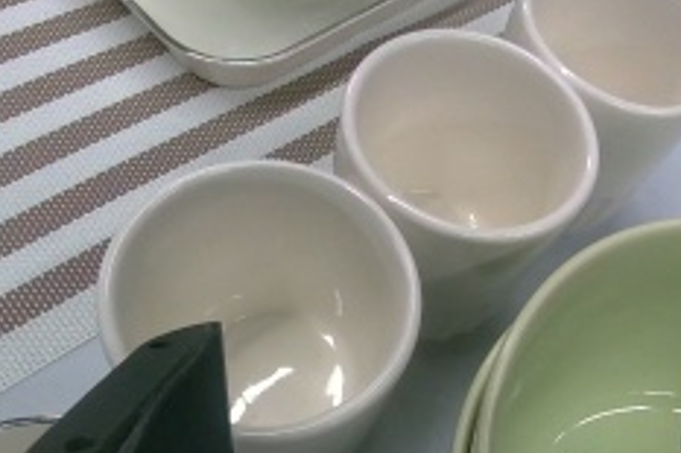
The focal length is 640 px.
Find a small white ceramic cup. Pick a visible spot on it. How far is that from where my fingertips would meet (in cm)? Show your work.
Where the fingertips would meet: pixel (452, 360), depth ≈ 11.4 cm
Small white ceramic cup: pixel (261, 252), depth ≈ 15.8 cm
Ahead = object depth - fingertip depth = 15.8 - 11.4 = 4.4 cm
Right of the fingertips ≈ -4.4 cm
Down from the fingertips ≈ -2.4 cm
Distance = sqrt(ahead^2 + right^2 + down^2) = sqrt(4.4^2 + (-4.4)^2 + (-2.4)^2) = 6.7 cm
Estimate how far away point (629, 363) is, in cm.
15.9
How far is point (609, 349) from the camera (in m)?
0.153
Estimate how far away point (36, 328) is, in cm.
18.1
